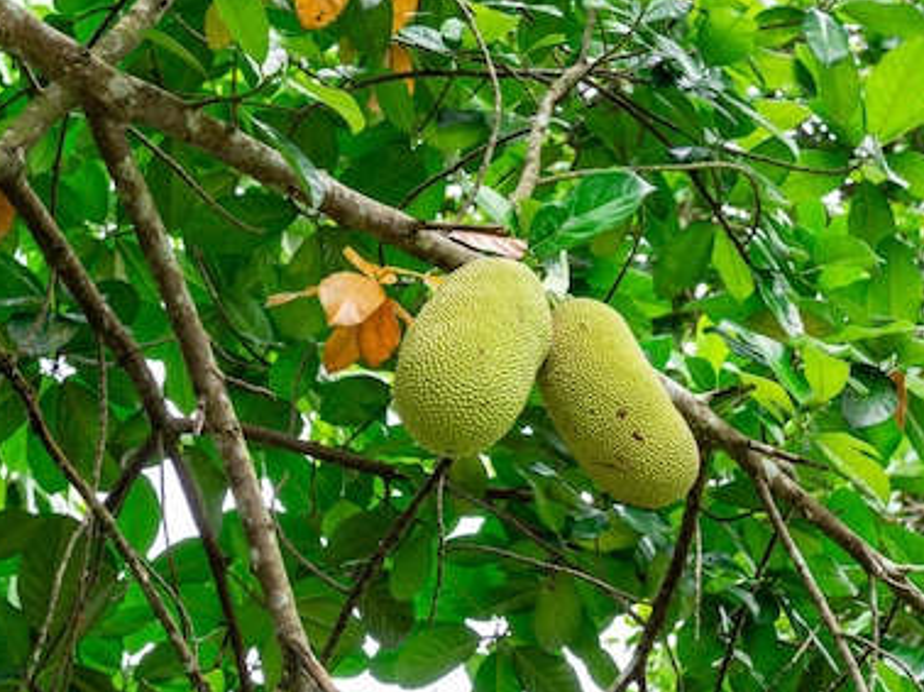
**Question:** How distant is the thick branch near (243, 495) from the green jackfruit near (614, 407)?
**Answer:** 45.0 centimetres or so.

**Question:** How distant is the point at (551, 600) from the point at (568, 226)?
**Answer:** 93.9 centimetres or so.

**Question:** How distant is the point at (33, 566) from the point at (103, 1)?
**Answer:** 88.5 centimetres or so.

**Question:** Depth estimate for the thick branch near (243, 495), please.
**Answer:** Close to 299.4 centimetres.

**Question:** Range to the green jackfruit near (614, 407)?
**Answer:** 287.4 centimetres or so.

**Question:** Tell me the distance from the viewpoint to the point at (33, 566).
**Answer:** It's about 352.0 centimetres away.

